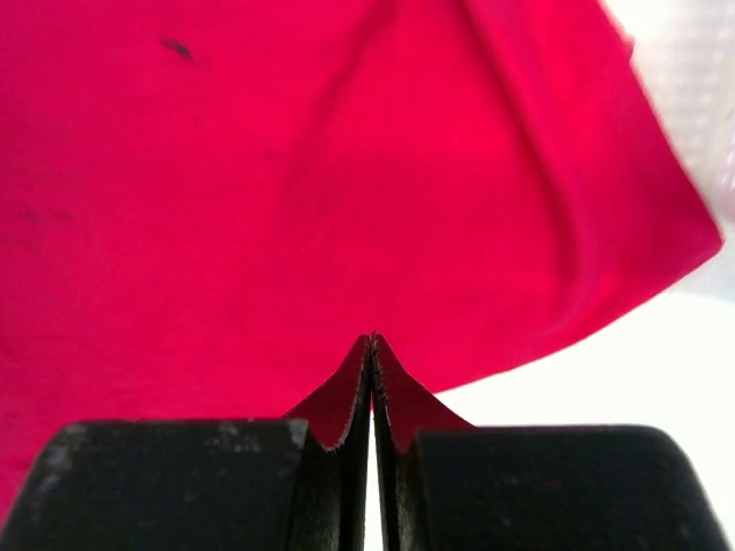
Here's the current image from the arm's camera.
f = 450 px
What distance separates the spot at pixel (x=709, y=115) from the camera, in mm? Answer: 231 mm
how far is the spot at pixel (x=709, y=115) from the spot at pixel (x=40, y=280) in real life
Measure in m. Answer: 0.394 m
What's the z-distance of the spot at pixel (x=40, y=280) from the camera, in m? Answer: 0.278 m
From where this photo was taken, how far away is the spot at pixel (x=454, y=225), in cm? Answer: 25.2 cm
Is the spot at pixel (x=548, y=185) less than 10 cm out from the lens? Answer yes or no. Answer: No
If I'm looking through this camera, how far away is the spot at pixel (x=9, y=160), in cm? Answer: 25.9 cm
